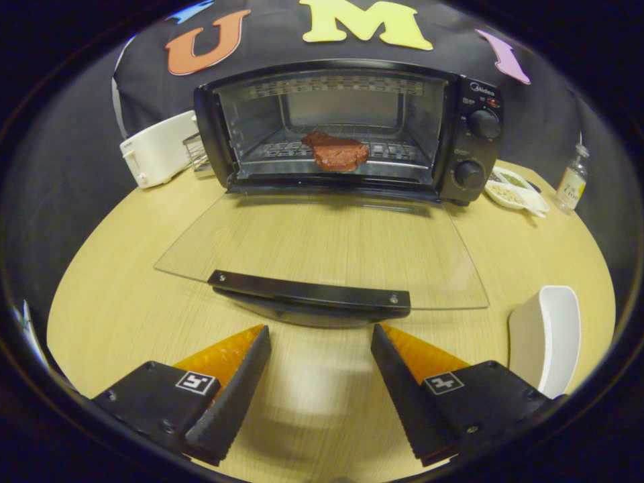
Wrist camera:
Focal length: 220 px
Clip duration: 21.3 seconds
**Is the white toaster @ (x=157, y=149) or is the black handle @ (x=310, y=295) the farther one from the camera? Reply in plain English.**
The white toaster, by depth.

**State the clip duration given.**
21.3 seconds

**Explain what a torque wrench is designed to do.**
A torque wrench tightens a fastener to a specific, controlled torque.

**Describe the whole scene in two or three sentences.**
A black toaster oven with its glass door open sits on a light wood table, with a reddish-brown piece of food inside. Two gripper fingers with orange parts reach in from the bottom, and white items and a small clear bottle stand around the table. Behind it is a dark backdrop with large colourful letters.

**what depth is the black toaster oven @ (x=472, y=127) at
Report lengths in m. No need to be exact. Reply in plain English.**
It's 0.15 m away.

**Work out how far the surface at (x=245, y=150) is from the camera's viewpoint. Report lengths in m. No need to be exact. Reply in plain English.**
Roughly 0.27 m from the viewpoint.

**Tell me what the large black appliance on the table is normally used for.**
Toasting, baking or heating food

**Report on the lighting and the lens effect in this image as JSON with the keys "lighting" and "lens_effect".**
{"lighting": "bright enough to see the table clearly", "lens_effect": "wide-angle fisheye with dark edges"}

